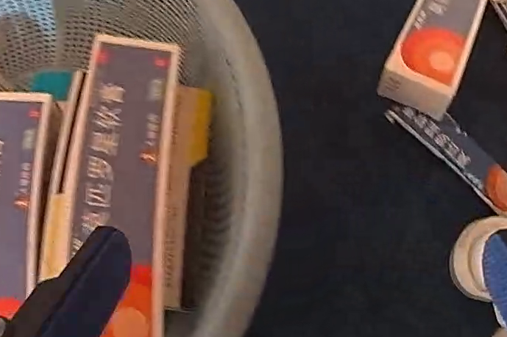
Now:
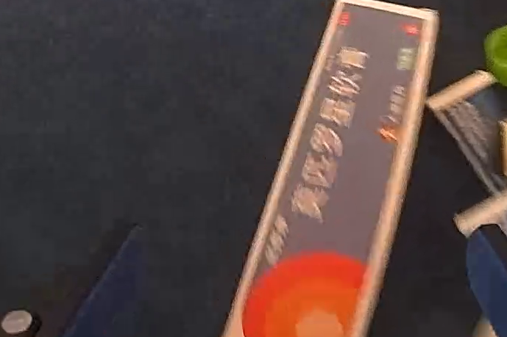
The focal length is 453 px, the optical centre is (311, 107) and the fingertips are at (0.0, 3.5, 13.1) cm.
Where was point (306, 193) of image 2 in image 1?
[435, 5]
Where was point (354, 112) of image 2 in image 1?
out of view
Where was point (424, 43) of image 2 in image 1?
out of view
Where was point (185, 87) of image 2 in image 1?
out of view
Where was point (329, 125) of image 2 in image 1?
out of view
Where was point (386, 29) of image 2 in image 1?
out of view
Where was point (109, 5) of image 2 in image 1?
out of view
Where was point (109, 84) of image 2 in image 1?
out of view
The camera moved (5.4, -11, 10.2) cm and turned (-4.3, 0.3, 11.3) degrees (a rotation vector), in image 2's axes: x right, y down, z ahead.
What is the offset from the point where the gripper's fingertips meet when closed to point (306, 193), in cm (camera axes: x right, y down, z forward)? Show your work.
In image 1: (435, 5)
Lens distortion: small
Corrected for the turn = (435, 5) rotated by (4.3, -0.3, -11.3) degrees = (409, -54)
Shift in y = -54 - 193 = -247 px
Pixels from centre = -54 - 107 = -161 px
Depth = (focal length * move down - pixels from centre * move ahead) / shift = (453 * (-11) - (-161) * 10.2) / (-247) = (-4983 - (-1642.2)) / (-247) = -3340.8 / (-247) = 13.5 cm
Right of the camera = (x - centre x) * depth / focal length = (306 - 311) * 13.5 / 453 = -0.1 cm
Down from the camera = (y - centre y) * depth / focal length = (193 - 107) * 13.5 / 453 = 2.6 cm
Offset = (right, down, depth) - fingertips = (-0.1, 2.6, 13.5) - (0.0, 3.5, 13.1) = (-0.1, -0.9, 0.4) cm
Is that point where the fingertips would close? maybe
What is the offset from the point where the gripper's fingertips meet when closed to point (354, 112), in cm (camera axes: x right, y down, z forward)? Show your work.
In image 1: out of view, so can't triangulate
Estimated depth ≈ 14.0 cm
Right of the camera = (x - centre x) * depth / focal length = (354 - 311) * 14.0 / 453 = 1.3 cm
Down from the camera = (y - centre y) * depth / focal length = (112 - 107) * 14.0 / 453 = 0.2 cm
Offset = (right, down, depth) - fingertips = (1.3, 0.2, 14.0) - (0.0, 3.5, 13.1) = (1.3, -3.3, 0.9) cm
Is that point where the fingertips would close? no
